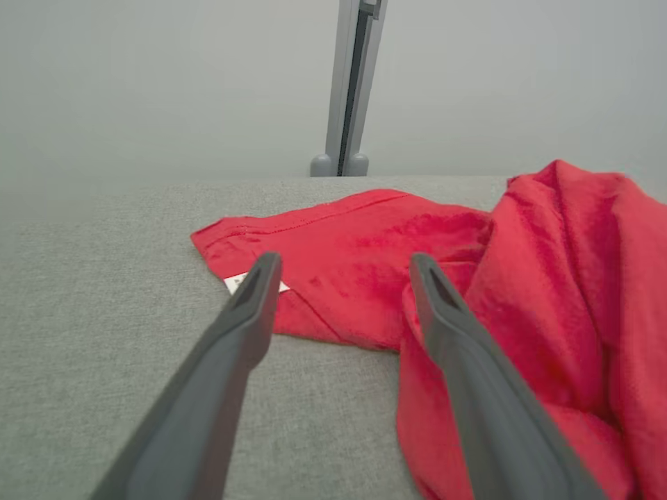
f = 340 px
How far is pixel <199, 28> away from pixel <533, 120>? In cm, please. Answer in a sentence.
The estimated distance from pixel <533, 120> to pixel <199, 28> is 65.0 centimeters.

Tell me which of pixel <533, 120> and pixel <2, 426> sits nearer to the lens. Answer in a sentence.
Between pixel <533, 120> and pixel <2, 426>, the lens is nearest to pixel <2, 426>.

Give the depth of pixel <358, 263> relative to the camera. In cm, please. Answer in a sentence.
Pixel <358, 263> has a depth from the camera of 24.6 centimeters.

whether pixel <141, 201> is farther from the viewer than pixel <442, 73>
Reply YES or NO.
NO

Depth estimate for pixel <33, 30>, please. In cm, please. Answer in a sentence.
Relative to the camera, pixel <33, 30> sits at a depth of 42.6 centimeters.

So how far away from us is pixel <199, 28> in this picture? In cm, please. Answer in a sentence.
Pixel <199, 28> is at a depth of 46.2 centimeters.

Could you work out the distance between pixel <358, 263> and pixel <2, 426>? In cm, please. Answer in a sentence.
Going straight from pixel <358, 263> to pixel <2, 426> covers 20.5 centimeters.

